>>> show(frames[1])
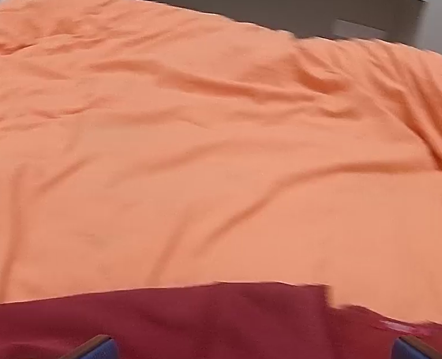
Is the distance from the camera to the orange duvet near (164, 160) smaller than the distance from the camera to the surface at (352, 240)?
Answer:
No
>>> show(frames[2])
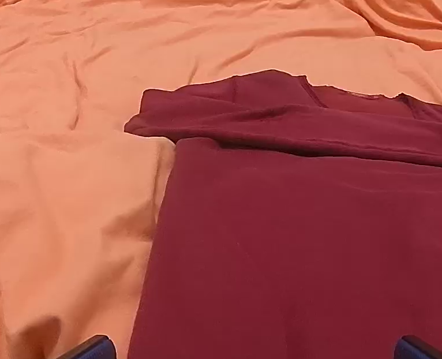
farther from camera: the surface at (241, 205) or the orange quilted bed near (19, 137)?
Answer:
The orange quilted bed near (19, 137)
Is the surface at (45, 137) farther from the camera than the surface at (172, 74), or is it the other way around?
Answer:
The surface at (172, 74)
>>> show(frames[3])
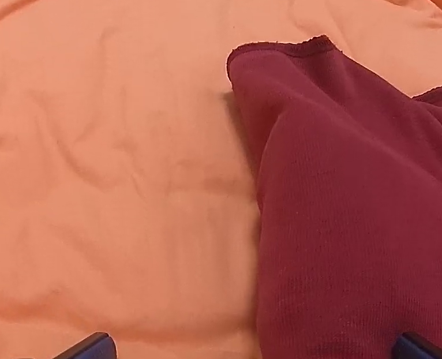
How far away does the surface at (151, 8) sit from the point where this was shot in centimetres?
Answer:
About 38.5 cm
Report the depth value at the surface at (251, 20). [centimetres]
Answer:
About 40.8 cm
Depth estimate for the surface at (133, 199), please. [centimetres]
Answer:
About 22.9 cm
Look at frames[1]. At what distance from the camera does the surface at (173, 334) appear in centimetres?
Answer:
About 31.6 cm
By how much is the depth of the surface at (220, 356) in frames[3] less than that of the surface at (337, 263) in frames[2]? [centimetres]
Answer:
5.5 cm
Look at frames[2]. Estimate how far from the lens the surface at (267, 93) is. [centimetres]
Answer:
About 51.9 cm
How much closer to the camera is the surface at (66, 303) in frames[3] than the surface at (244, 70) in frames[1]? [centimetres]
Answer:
65.2 cm
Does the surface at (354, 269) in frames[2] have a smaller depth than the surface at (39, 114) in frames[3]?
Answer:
Yes
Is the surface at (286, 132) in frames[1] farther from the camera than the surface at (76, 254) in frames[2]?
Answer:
Yes
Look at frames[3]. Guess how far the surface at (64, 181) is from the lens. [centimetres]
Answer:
About 23.1 cm
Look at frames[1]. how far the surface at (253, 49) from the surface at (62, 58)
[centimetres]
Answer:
About 43.6 cm
